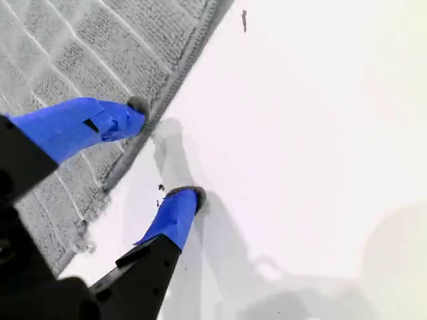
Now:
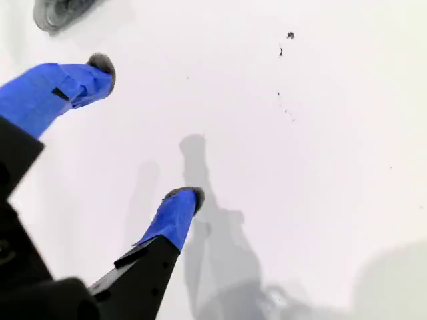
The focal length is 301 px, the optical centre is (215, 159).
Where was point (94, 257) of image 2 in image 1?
out of view
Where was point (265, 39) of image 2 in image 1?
[145, 176]
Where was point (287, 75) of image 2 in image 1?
hidden
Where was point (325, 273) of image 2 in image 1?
out of view
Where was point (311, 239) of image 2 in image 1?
out of view
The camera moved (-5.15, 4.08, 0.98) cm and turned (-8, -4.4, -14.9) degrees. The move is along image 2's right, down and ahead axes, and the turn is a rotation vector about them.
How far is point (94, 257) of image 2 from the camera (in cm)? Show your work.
Same point in image 1: out of view, so can't triangulate
Estimated depth ≈ 21.6 cm
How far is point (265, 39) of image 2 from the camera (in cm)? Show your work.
Same point in image 1: (145, 176)
Lens distortion: small
Without the rotation = (145, 176) rotated by (8, 4.4, 14.9) degrees = (172, 119)
Disparity in x = 172 − 265 = -93 px
Pixels from centre = 172 − 215 = -43 px
Depth = (focal length × move right − pixels from centre × move ahead) / disparity = (301 × (-5.15) − (-43) × 0.98) / (-93) = (-1550.15 − (-42.14)) / (-93) = -1508.01 / (-93) = 16.2 cm
